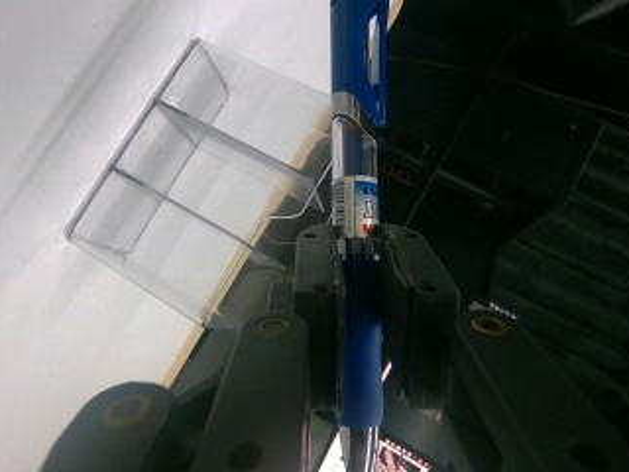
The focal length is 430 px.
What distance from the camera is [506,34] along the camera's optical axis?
2209 millimetres

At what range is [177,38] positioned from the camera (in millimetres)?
216

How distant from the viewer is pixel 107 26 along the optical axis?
176 millimetres

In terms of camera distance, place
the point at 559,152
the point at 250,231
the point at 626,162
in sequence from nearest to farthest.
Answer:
1. the point at 250,231
2. the point at 559,152
3. the point at 626,162

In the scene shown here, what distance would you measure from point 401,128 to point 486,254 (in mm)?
1447

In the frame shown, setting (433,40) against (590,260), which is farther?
(590,260)

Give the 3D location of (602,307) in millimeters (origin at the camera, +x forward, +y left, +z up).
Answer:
(3098, -2123, -530)

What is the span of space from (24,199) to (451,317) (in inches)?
7.28

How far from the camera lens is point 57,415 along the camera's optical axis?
0.924 feet

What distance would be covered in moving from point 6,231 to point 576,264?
3633 millimetres

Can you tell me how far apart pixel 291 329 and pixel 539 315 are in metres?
3.597

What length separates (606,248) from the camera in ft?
10.194

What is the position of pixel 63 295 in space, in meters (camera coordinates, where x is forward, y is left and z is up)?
(0.232, 0.136, -0.033)

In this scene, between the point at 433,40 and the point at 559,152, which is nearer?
the point at 559,152

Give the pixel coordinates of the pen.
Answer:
(356, 81)

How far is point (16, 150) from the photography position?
16.8 centimetres

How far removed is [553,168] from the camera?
83.76 inches

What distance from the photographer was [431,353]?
0.076m
